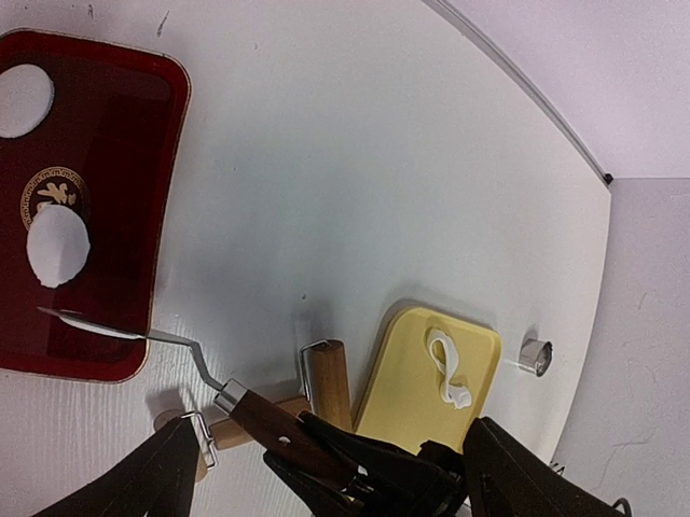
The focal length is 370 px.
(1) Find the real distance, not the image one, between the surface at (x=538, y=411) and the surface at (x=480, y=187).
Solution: 18.8 in
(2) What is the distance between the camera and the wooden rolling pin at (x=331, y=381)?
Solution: 12.1 in
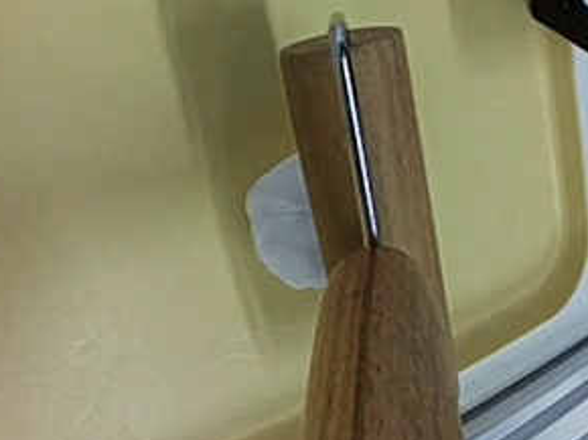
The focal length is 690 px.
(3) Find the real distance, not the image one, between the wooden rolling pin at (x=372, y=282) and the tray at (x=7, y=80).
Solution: 4.4 in
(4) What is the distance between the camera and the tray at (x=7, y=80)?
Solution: 6.7 in
